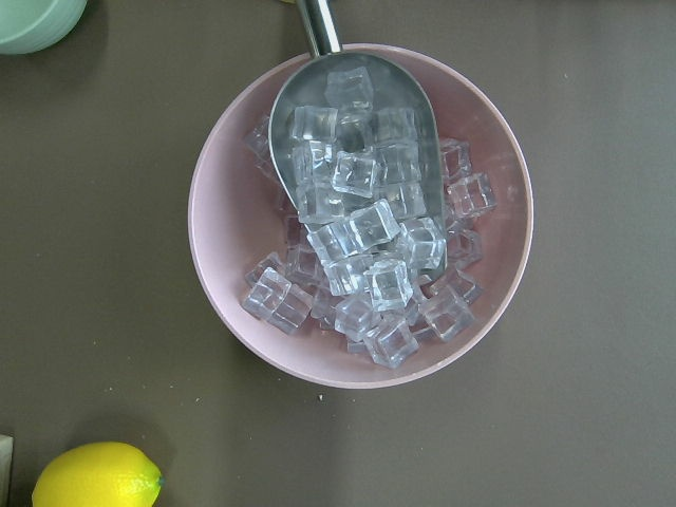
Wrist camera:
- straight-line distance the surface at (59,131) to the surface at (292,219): 8.7 inches
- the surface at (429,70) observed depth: 11.2 inches
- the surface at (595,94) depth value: 14.3 inches
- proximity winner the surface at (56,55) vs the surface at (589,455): the surface at (589,455)
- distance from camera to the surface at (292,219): 14.0 inches
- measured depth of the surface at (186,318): 15.4 inches
